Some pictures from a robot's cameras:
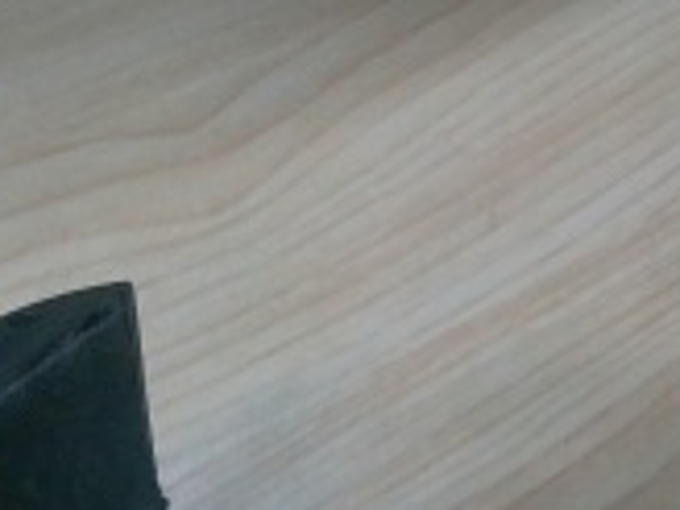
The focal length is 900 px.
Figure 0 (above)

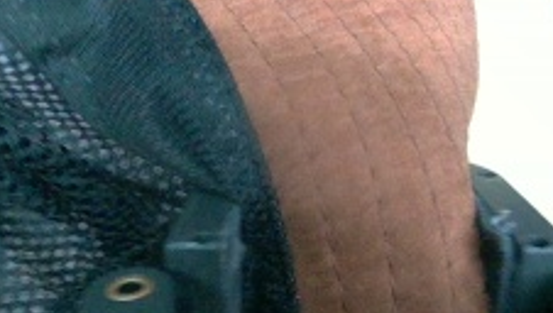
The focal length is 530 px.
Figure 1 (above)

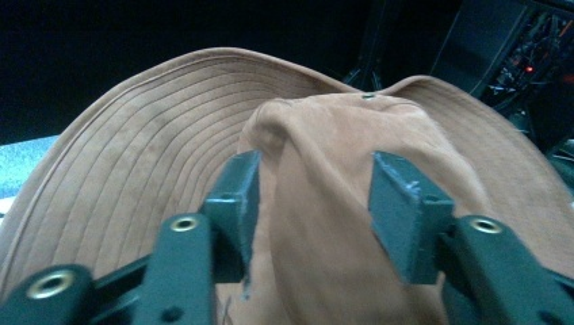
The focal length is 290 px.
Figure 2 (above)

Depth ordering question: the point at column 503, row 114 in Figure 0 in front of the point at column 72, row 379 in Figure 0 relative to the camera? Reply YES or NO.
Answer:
NO.
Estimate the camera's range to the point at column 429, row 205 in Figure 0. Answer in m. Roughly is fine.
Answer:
0.16
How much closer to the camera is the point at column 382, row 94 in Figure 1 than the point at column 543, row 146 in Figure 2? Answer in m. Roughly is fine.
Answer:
1.33
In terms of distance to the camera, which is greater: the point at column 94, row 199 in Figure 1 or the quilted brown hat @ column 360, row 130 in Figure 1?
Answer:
point at column 94, row 199 in Figure 1
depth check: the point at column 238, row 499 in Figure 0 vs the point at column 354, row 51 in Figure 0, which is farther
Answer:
point at column 354, row 51 in Figure 0
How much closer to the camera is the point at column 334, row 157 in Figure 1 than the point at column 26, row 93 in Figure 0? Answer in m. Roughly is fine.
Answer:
0.12
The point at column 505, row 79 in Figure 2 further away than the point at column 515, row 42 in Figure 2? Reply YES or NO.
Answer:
YES.
